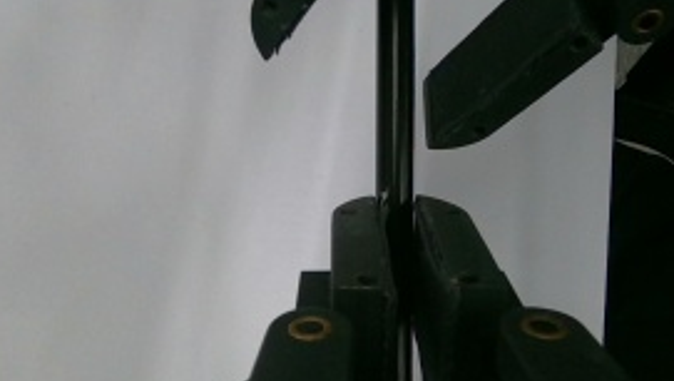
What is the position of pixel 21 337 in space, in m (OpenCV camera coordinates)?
(-0.101, 0.047, 0.171)

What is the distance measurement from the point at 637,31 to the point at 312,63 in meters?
0.13

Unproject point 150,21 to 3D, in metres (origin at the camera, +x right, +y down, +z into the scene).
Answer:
(-0.071, -0.064, 0.208)

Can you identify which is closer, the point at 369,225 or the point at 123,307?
the point at 369,225

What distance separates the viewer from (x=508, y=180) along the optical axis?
0.20m

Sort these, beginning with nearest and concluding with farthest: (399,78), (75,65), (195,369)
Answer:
(399,78)
(195,369)
(75,65)

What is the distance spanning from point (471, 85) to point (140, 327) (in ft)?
0.42

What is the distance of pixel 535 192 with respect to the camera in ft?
0.67

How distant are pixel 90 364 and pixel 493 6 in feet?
0.66

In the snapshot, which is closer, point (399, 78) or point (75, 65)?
point (399, 78)

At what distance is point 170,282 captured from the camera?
181mm

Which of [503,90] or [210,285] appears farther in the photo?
[210,285]

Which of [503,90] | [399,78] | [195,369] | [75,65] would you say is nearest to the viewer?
[399,78]

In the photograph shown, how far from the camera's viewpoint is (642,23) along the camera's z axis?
98mm

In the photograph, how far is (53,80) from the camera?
0.20 meters

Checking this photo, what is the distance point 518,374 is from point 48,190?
0.17 meters

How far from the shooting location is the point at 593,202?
205 mm

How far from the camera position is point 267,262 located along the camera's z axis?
0.611ft

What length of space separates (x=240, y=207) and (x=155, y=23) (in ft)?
0.26

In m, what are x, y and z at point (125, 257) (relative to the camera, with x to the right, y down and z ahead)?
(-0.071, 0.023, 0.182)

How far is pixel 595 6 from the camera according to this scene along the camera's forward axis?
0.10 metres

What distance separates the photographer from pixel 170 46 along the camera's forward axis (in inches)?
8.10

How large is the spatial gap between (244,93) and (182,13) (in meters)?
0.04
